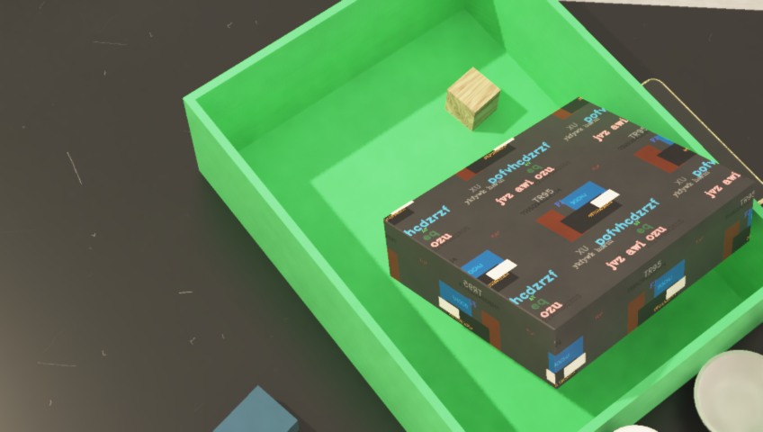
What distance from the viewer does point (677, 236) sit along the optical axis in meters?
0.913

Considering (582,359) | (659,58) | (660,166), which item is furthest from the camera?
(659,58)

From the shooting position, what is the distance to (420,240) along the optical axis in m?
0.937

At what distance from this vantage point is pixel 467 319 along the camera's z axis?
93.5cm

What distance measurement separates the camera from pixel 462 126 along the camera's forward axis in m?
1.144

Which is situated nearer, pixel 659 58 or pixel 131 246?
pixel 131 246

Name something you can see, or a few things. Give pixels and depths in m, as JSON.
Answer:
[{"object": "block", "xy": [472, 99], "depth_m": 1.118}]

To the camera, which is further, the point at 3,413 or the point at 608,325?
the point at 3,413

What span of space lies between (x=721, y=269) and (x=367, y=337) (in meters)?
0.322

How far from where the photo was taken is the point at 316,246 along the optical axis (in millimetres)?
1089

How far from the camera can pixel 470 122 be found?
1132 millimetres

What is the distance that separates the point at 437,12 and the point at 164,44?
253 mm

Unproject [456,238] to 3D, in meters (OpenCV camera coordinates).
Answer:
(0.055, 0.017, 0.935)

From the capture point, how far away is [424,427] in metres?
0.965

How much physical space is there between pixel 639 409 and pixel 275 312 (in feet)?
0.999

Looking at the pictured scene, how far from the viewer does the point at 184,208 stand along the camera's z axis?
1.106 meters

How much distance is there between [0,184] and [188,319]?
21.1 cm

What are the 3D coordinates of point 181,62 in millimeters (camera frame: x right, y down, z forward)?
(-183, -140, 1171)
